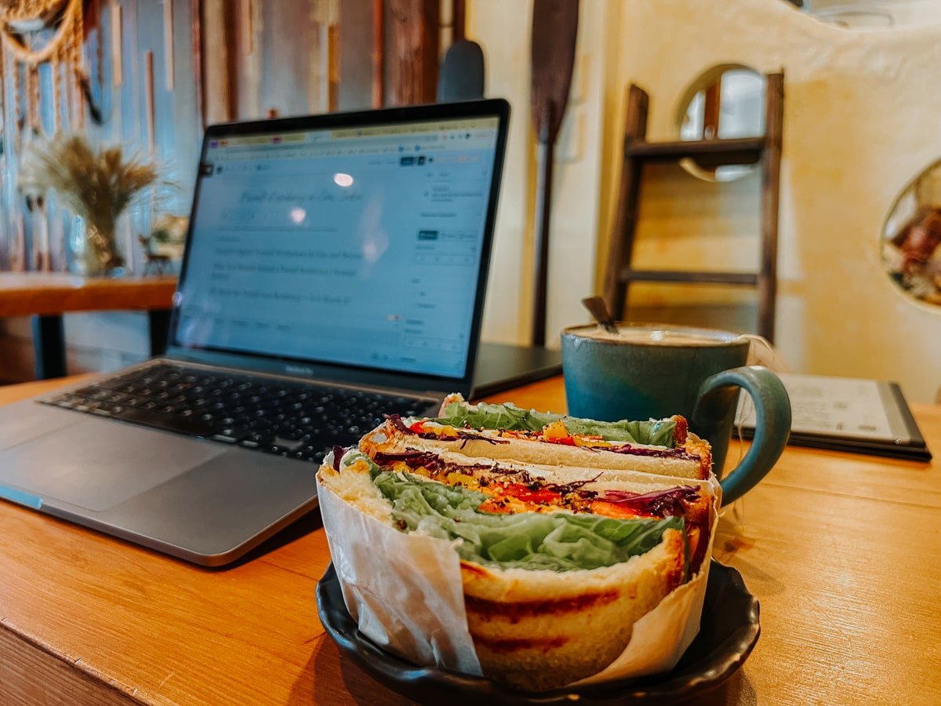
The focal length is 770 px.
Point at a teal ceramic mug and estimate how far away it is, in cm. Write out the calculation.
Position in the image: (678, 387)
Edges: (561, 342), (790, 432)
Size in pixels = sqrt((790 - 561)^2 + (432 - 342)^2) = 246 px
Real size: about 11.4 cm
Depth = focal length * real size / size in pixels = 770 * 11.4 / 246 = 35.7 cm
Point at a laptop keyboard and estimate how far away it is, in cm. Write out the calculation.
Position in the image: (241, 409)
Edges: (43, 401), (424, 409)
Size in pixels = sqrt((424 - 43)^2 + (409 - 401)^2) = 381 px
Real size: about 24.3 cm
Depth = focal length * real size / size in pixels = 770 * 24.3 / 381 = 49.1 cm
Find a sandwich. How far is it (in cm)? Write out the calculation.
Position in the image: (523, 565)
Edges: (317, 477), (641, 616)
Size in pixels = sqrt((641 - 317)^2 + (616 - 477)^2) = 353 px
Real size: about 9.8 cm
Depth = focal length * real size / size in pixels = 770 * 9.8 / 353 = 21.4 cm
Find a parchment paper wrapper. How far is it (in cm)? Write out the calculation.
Position in the image: (433, 598)
Edges: (337, 573), (687, 645)
Size in pixels = sqrt((687 - 337)^2 + (645 - 573)^2) = 357 px
Real size: about 9.8 cm
Depth = focal length * real size / size in pixels = 770 * 9.8 / 357 = 21.1 cm
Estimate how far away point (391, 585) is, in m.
0.215
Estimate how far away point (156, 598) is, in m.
0.296
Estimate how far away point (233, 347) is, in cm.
63.1
